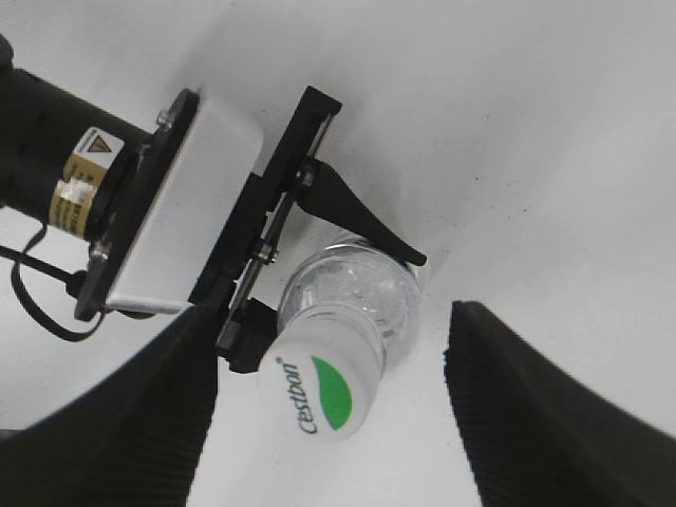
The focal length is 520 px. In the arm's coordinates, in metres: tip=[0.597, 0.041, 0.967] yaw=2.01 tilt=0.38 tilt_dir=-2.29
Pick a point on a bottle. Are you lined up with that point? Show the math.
Bottle: at (359, 290)
Going straight down, the gripper lands at: (348, 316)
Offset right in the picture: about -0.001 m
Offset up in the picture: about -0.002 m
Picture right, in the arm's axes = (cos(yaw), sin(yaw)) = (cos(2.01), sin(2.01)) = (-0.425, 0.905)
Picture up, in the arm's axes = (-sin(yaw), cos(yaw)) = (-0.905, -0.425)
Move = offset right * picture right + offset up * picture up = -0.001 * (-0.425, 0.905) + (-0.002) * (-0.905, -0.425) = (0.002, 0.000) m
Goal = tip + move = (0.597, 0.041) + (0.002, 0.000) = (0.599, 0.041) m
Distance to move = sqrt(0.002^2 + 0.000^2) = 0.002 m
Lined up (within 0.02 m)? 0.002 < 0.02, so yes
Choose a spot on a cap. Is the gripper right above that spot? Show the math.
Cap: at (319, 394)
Going straight down, the gripper lands at: (348, 316)
Offset right in the picture: about -0.006 m
Offset up in the picture: about -0.018 m
Picture right, in the arm's axes = (cos(yaw), sin(yaw)) = (cos(2.01), sin(2.01)) = (-0.425, 0.905)
Picture up, in the arm's axes = (-sin(yaw), cos(yaw)) = (-0.905, -0.425)
Move = offset right * picture right + offset up * picture up = -0.006 * (-0.425, 0.905) + (-0.018) * (-0.905, -0.425) = (0.019, 0.002) m
Goal = tip + move = (0.597, 0.041) + (0.019, 0.002) = (0.616, 0.043) m
Distance to move = sqrt(0.019^2 + 0.002^2) = 0.019 m
Lined up (within 0.02 m)? 0.019 < 0.02, so yes
